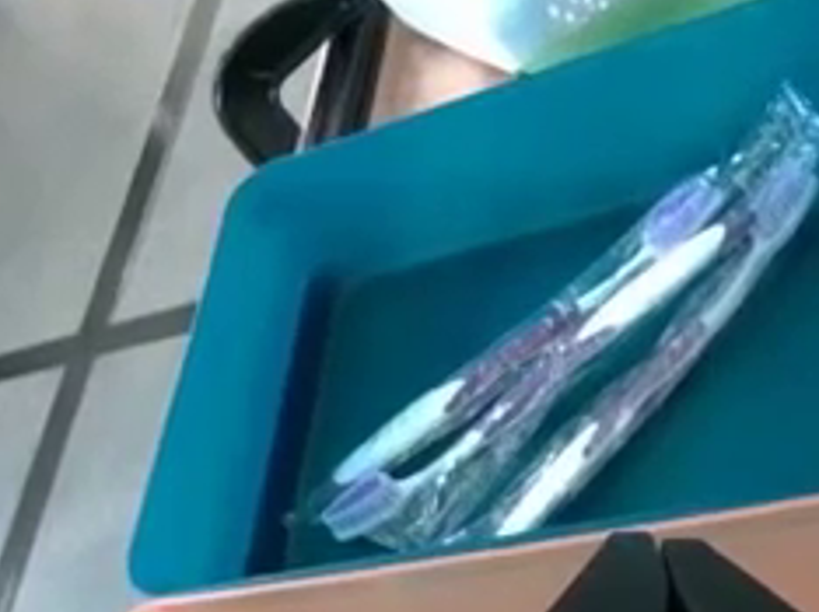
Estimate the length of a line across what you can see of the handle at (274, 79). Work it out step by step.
Real size ≈ 8.7 cm
Edge pixels: (215, 100), (380, 43)
Size in the image = √((380 − 215)² + (100 − 43)²) = 175 px
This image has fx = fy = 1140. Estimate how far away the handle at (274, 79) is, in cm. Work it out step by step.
Depth = focal length × real size / size in the image = 1140 × 8.7 / 175 = 56.7 cm
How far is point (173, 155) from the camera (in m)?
2.530
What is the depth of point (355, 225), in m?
0.464
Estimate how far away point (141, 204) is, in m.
2.482
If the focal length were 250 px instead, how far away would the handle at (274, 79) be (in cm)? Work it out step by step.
Depth = focal length × real size / size in the image = 250 × 8.7 / 175 = 12.4 cm
